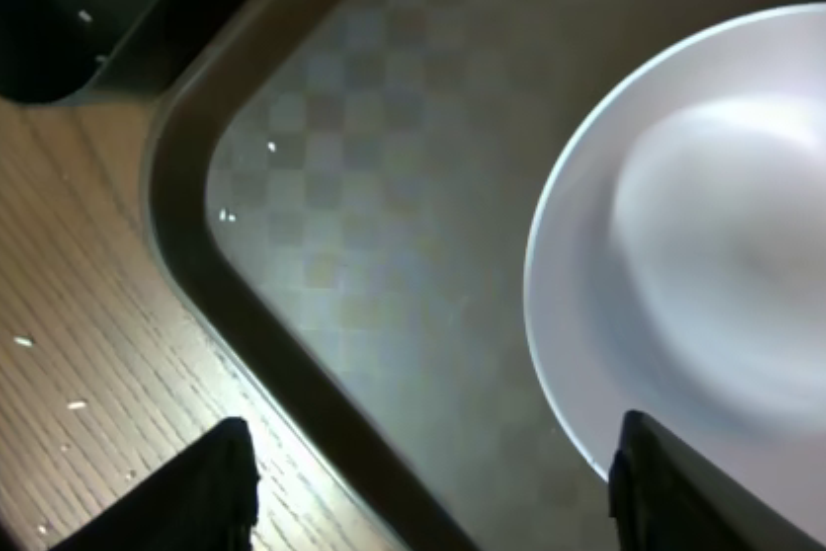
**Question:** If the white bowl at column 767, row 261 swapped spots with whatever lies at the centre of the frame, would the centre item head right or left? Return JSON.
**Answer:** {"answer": "right"}

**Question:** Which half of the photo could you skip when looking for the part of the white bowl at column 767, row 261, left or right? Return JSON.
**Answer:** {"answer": "left"}

